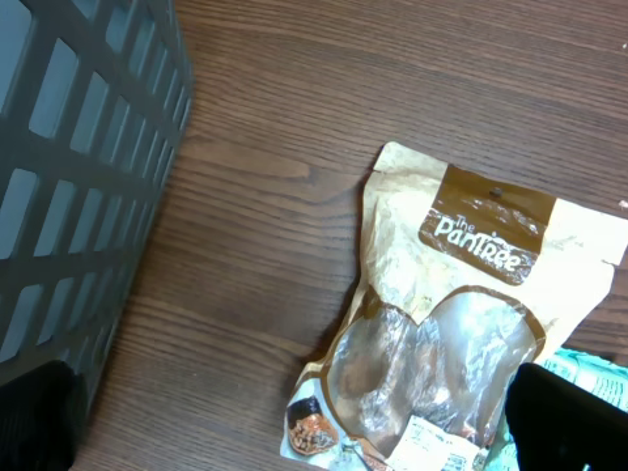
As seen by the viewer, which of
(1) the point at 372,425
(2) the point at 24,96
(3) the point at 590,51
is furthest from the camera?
(3) the point at 590,51

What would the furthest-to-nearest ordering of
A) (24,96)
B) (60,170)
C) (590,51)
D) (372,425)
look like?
(590,51) → (372,425) → (60,170) → (24,96)

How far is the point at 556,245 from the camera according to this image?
0.957 ft

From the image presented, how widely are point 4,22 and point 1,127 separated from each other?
2.7cm

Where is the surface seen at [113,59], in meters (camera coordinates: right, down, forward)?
(-0.080, -0.070, 0.162)

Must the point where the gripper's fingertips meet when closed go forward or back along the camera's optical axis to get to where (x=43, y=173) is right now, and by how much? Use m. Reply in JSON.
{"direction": "forward", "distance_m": 0.044}

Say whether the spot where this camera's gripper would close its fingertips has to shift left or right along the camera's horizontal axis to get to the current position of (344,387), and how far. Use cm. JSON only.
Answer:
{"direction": "right", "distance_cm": 2.7}

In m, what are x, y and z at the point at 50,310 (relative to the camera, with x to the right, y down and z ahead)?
(-0.114, 0.032, 0.174)

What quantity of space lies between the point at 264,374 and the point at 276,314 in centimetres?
4.4

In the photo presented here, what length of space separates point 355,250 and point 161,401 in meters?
0.177

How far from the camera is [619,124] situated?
0.315 meters

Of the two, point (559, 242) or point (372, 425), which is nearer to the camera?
point (372, 425)

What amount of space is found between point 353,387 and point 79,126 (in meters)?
0.217

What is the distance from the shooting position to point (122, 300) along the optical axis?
28.1cm

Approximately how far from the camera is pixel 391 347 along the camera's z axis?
27.1cm

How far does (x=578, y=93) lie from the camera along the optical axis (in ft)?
1.032

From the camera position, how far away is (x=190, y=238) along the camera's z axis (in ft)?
0.993

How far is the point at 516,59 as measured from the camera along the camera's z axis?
314mm

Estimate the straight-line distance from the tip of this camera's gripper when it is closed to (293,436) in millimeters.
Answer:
205

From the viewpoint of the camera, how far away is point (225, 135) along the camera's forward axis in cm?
30.6

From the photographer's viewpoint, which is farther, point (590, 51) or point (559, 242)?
point (590, 51)

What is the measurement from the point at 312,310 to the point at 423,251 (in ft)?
0.286

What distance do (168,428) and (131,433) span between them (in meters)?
0.028

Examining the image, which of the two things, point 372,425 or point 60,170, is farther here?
point 372,425

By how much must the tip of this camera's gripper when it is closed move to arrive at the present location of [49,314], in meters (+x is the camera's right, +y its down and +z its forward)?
(-0.106, 0.000, 0.079)

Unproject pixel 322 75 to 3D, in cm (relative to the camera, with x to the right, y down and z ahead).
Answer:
(0.6, -11.6, 31.0)

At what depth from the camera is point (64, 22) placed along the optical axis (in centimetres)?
12.4
